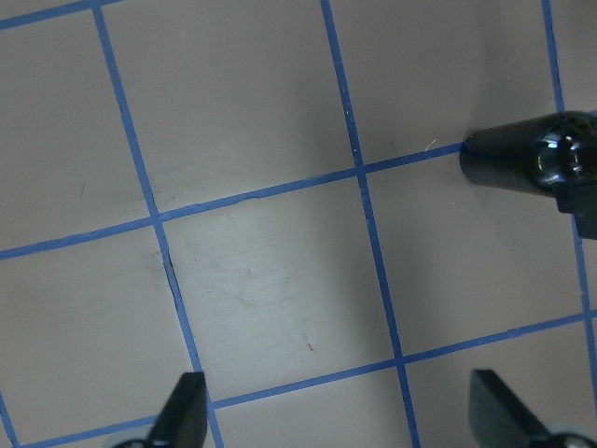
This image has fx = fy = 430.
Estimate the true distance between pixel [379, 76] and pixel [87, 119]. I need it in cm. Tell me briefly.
roughly 32.8 centimeters

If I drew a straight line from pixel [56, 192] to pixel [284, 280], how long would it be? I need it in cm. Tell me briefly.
~27.7 centimeters

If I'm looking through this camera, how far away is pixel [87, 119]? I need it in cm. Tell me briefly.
47.6 centimeters.

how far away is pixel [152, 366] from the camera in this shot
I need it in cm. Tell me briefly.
Its depth is about 51.8 centimeters.

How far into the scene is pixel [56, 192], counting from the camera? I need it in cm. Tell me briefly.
Roughly 48.5 centimeters from the viewpoint.

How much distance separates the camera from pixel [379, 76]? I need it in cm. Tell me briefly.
About 48.3 centimeters from the camera.

